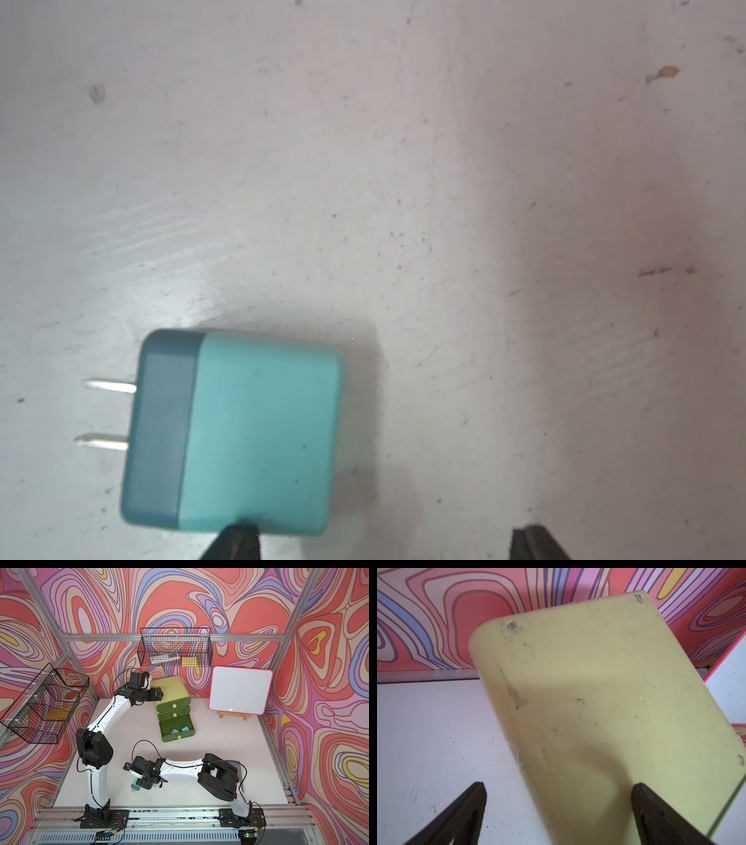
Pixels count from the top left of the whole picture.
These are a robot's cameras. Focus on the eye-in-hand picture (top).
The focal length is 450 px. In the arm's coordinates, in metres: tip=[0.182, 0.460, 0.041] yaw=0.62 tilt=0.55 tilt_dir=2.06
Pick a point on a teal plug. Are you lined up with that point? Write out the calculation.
Teal plug: at (253, 433)
Going straight down, the gripper lands at: (391, 506)
Offset right in the picture ≈ -0.032 m
Offset up in the picture ≈ 0.024 m
Picture right, in the arm's axes = (cos(yaw), sin(yaw)) = (cos(0.62), sin(0.62)) = (0.814, 0.581)
Picture up, in the arm's axes = (-sin(yaw), cos(yaw)) = (-0.581, 0.814)
Move = offset right × picture right + offset up × picture up = -0.032 × (0.814, 0.581) + 0.024 × (-0.581, 0.814) = (-0.040, 0.001) m
New position = tip + move = (0.182, 0.460) + (-0.040, 0.001) = (0.142, 0.461) m
Distance to move = √((-0.040)² + 0.001²) = 0.040 m
Lined up (within 0.02 m)? 0.040 ≥ 0.02, so no
